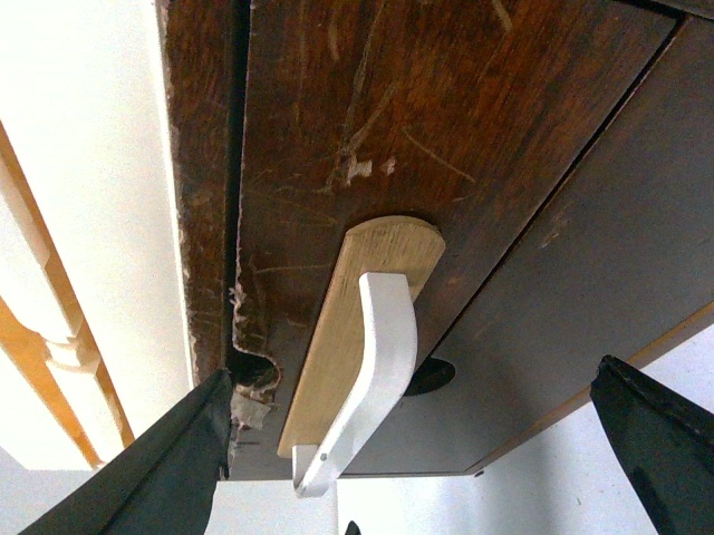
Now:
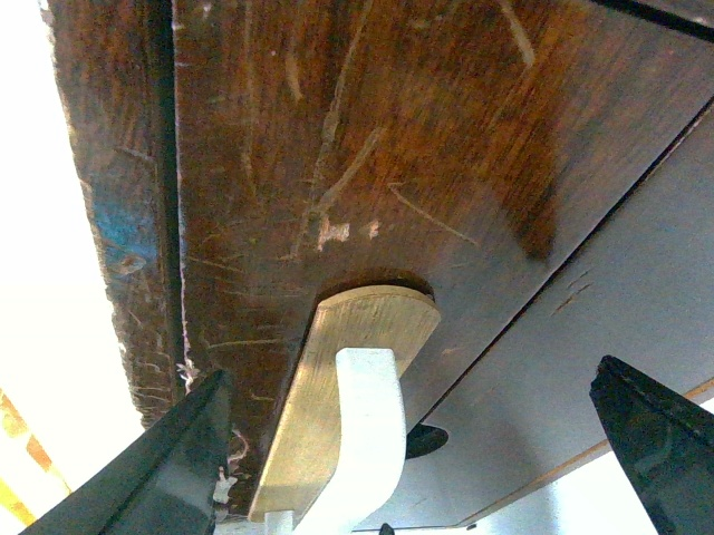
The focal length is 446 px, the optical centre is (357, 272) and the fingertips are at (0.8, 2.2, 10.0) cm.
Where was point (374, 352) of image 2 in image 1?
[391, 277]
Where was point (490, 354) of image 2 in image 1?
[489, 286]
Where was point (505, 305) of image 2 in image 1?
[500, 237]
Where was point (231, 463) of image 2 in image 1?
[266, 392]
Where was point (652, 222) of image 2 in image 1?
[617, 163]
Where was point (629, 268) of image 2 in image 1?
[602, 205]
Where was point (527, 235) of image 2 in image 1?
[514, 173]
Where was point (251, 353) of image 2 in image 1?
[290, 279]
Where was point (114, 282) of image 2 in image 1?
[186, 213]
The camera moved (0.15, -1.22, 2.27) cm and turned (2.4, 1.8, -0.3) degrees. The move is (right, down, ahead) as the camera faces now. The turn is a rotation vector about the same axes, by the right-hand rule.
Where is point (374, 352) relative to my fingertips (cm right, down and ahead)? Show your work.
Match in image 1: (391, 277)
Lens distortion: small
Without the rotation = (391, 277) rotated by (-2.4, -1.8, 0.3) degrees = (377, 296)
Shift in y = 296 - 352 = -56 px
Pixels from centre = 296 - 272 = 24 px
Depth = (focal length * move down - pixels from centre * move ahead) / shift = (446 * (-1.22) - 24 * 2.27) / (-56) = (-544.12 - 54.48) / (-56) = -598.6 / (-56) = 10.7 cm
Right of the camera = (x - centre x) * depth / focal length = (374 - 357) * 10.7 / 446 = 0.4 cm
Down from the camera = (y - centre y) * depth / focal length = (352 - 272) * 10.7 / 446 = 1.9 cm
Offset = (right, down, depth) - fingertips = (0.4, 1.9, 10.7) - (0.8, 2.2, 10.0) = (-0.4, -0.3, 0.7) cm
Is that point where the fingertips would close? maybe
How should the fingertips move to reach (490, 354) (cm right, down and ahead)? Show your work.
Match in image 1: (489, 286)
Lens distortion: small
Without the rotation = (489, 286) rotated by (-2.4, -1.8, 0.3) degrees = (474, 305)
Shift in y = 305 - 354 = -49 px
Pixels from centre = 305 - 272 = 33 px
Depth = (focal length * move down - pixels from centre * move ahead) / shift = (446 * (-1.22) - 33 * 2.27) / (-49) = (-544.12 - 74.91) / (-49) = -619.03 / (-49) = 12.6 cm
Right of the camera = (x - centre x) * depth / focal length = (490 - 357) * 12.6 / 446 = 3.8 cm
Down from the camera = (y - centre y) * depth / focal length = (354 - 272) * 12.6 / 446 = 2.3 cm
Offset = (right, down, depth) - fingertips = (3.8, 2.3, 12.6) - (0.8, 2.2, 10.0) = (3.0, 0.1, 2.6) cm
Is that point where the fingertips would close? no
